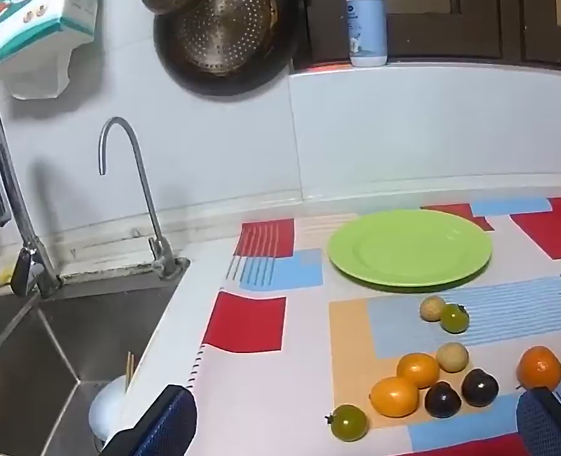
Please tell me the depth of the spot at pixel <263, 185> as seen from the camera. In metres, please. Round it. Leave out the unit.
0.63
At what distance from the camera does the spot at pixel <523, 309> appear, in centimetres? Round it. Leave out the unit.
35
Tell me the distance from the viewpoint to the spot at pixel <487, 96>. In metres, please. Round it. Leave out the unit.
0.53
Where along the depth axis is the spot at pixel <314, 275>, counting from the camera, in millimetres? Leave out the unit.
490
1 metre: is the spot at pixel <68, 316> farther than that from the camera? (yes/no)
No
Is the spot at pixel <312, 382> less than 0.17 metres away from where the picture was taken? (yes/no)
No
